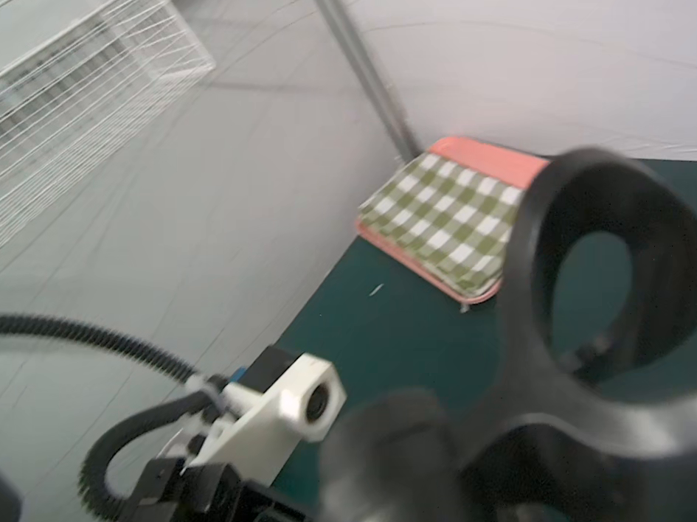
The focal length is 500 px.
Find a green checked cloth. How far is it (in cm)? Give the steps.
Pixel: (445, 211)
Endpoints: (417, 261), (480, 173)
Size in the image = sqrt((480 - 417)^2 + (261 - 173)^2) = 108 px
Actual size ≈ 15.1 cm
Distance from the camera = focal length * actual size / size in the image = 500 * 15.1 / 108 = 69.9 cm
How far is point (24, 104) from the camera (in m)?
0.487
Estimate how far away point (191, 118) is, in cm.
62.4
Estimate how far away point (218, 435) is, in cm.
24.6
